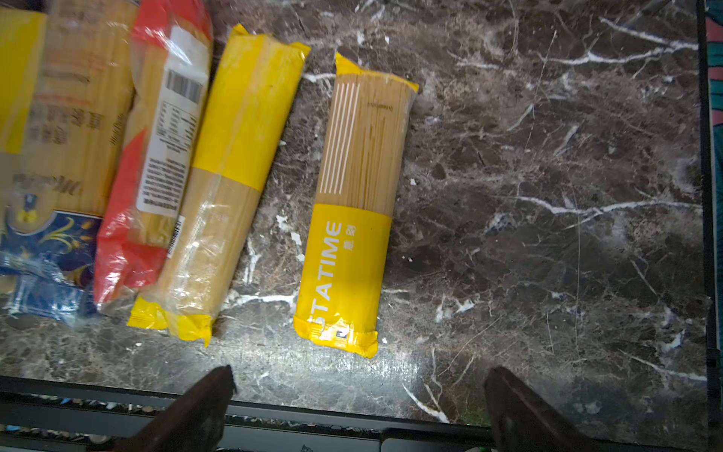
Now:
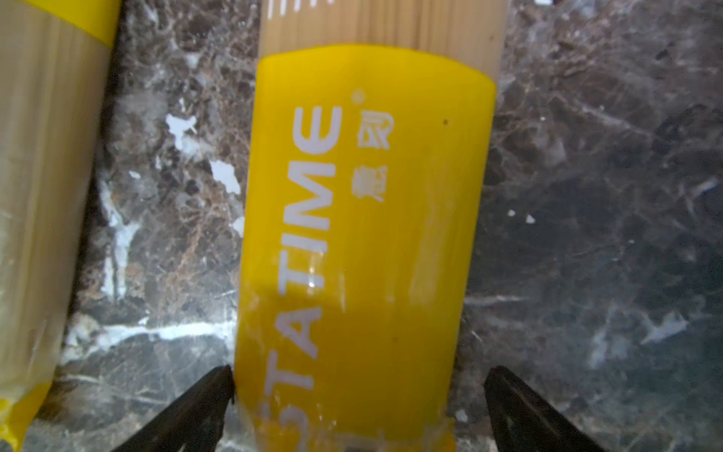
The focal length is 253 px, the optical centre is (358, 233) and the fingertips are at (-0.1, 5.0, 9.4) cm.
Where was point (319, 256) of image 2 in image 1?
[332, 267]
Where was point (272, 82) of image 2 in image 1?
[319, 212]
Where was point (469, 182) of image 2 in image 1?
[380, 246]
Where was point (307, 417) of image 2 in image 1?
[324, 320]
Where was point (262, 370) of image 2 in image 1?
[310, 305]
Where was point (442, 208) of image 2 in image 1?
[370, 253]
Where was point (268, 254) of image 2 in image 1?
[315, 266]
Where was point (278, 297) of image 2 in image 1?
[317, 281]
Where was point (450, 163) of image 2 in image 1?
[373, 240]
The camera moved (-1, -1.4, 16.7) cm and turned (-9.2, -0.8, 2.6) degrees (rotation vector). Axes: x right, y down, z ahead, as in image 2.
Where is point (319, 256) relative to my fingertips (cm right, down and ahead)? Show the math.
Same point in image 1: (332, 267)
Lens distortion: small, but non-square pixels can throw off triangulation
Depth ≈ 7.3 cm
Right of the camera = (x − centre x) × depth / focal length = (319 − 358) × 7.3 / 253 = -1.1 cm
Down from the camera = (y − centre y) × depth / focal length = (256 − 233) × 7.3 / 253 = 0.7 cm
From the fingertips = (right, down, depth) − fingertips = (-1.1, 0.7, 7.3) − (-0.1, 5.0, 9.4) = (-1.0, -4.3, -2.1) cm
If I closed now, would that point be between the fingertips? no
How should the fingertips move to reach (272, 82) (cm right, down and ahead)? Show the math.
Same point in image 1: (319, 212)
Lens distortion: small
Without the rotation = (319, 212) rotated by (9.2, 0.8, -2.6) degrees = (320, 172)
Parallax in y = 172 − 82 = 90 px
Pixels from centre = 172 − 233 = -61 px
Depth = (focal length × move down − pixels from centre × move ahead) / parallax = (253 × (-1.4) − (-61) × 16.7) / 90 = (-354.2 − (-1018.7)) / 90 = 664.5 / 90 = 7.4 cm
Right of the camera ≈ -2.5 cm
Down from the camera ≈ -4.2 cm
From the fingertips = (right, down, depth) − fingertips = (-2.5, -4.2, 7.4) − (-0.1, 5.0, 9.4) = (-2.4, -9.2, -2.0) cm
If I closed now, would that point be between the fingertips? no
